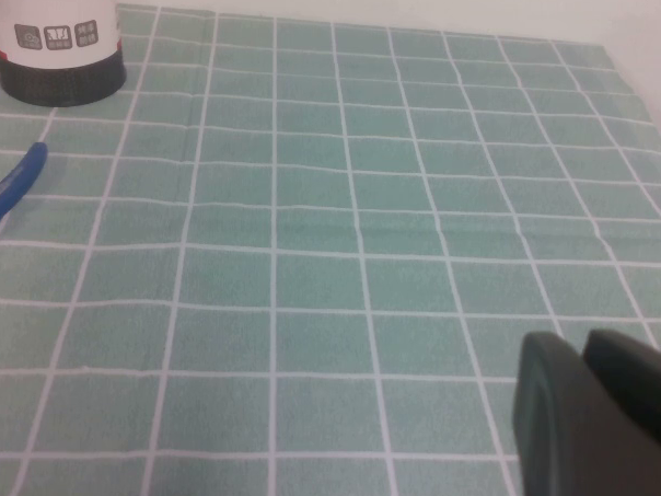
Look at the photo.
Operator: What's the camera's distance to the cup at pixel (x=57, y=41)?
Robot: 390 mm
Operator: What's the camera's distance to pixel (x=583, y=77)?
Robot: 546 mm
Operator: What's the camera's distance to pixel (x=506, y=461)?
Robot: 267 mm
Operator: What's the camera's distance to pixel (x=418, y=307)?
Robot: 326 mm
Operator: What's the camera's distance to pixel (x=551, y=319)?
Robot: 331 mm
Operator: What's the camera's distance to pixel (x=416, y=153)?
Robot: 429 mm
